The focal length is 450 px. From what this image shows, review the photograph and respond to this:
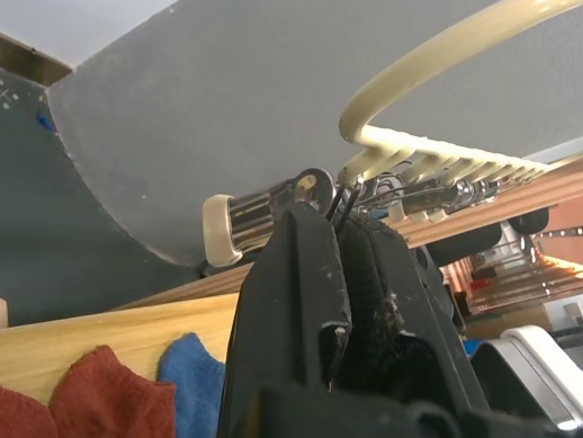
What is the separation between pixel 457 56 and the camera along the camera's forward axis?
6.9 cm

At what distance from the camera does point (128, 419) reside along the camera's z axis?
0.292 meters

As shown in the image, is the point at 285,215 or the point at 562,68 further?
the point at 562,68

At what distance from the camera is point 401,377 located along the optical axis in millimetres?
65

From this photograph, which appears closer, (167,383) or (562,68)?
(167,383)

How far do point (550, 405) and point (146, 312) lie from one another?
299 millimetres

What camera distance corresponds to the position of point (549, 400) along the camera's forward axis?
0.467 ft

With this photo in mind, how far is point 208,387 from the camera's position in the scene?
1.160 feet

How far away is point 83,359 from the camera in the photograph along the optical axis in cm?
29.2

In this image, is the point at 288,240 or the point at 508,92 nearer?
the point at 288,240

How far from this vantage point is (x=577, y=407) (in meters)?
0.142

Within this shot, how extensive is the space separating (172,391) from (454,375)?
302mm

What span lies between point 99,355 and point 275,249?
0.271 meters

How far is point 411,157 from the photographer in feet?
0.320

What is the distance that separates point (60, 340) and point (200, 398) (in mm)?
114

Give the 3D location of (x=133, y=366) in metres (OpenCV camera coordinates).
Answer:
(-0.112, 0.105, 0.318)

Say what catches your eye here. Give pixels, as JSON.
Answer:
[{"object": "metal clip", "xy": [268, 215]}]

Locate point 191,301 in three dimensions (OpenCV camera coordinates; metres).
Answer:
(-0.090, 0.074, 0.405)
